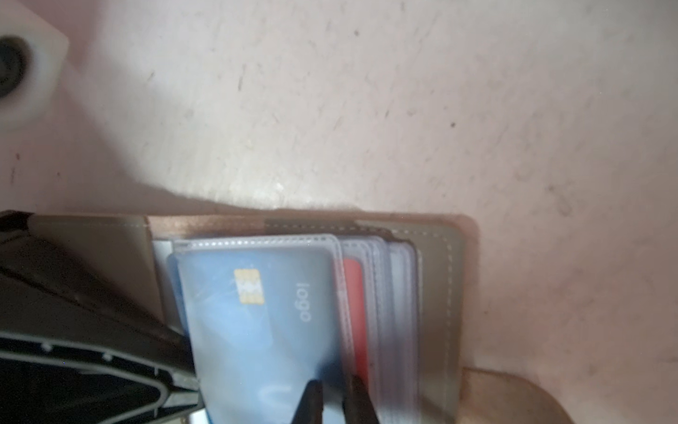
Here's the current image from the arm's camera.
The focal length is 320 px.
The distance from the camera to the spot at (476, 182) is 8 cm.
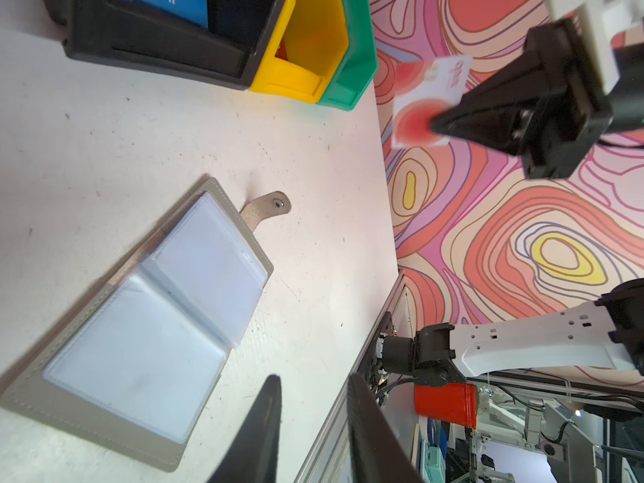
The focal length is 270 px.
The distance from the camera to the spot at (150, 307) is 16 cm.
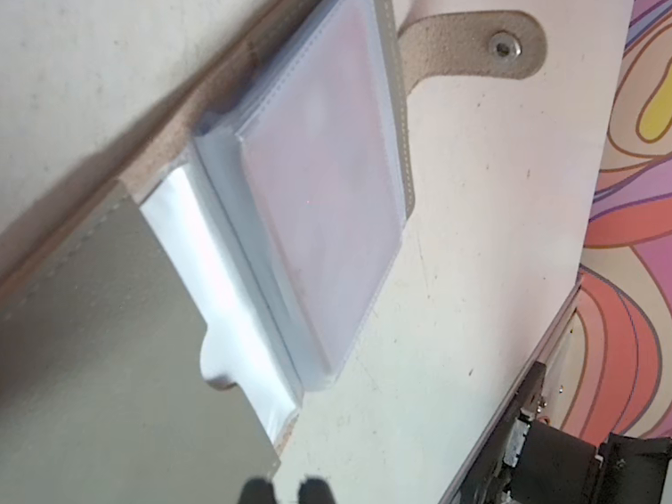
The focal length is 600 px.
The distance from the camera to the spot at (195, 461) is 14 cm.
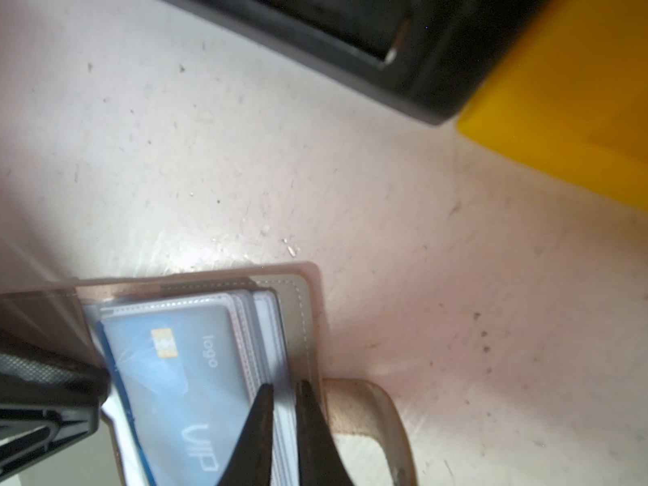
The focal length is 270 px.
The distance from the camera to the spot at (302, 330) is 10 cm.
